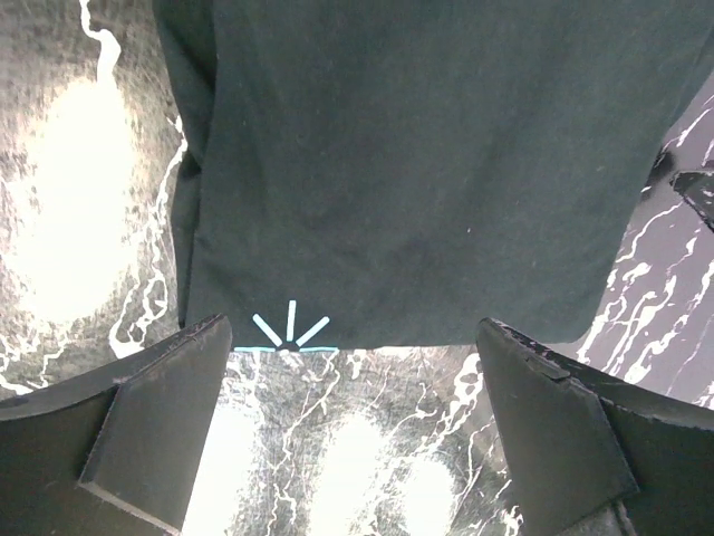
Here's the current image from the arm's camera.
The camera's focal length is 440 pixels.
Exercise: find the lateral displacement from the fingertips to the shirt @ column 424, row 168. I need it in cm. Write numbers in words.
Right: three centimetres

fingertips to the shirt @ column 424, row 168, forward component along the approach axis only? I need it in cm. Write numbers in words.
Nine centimetres

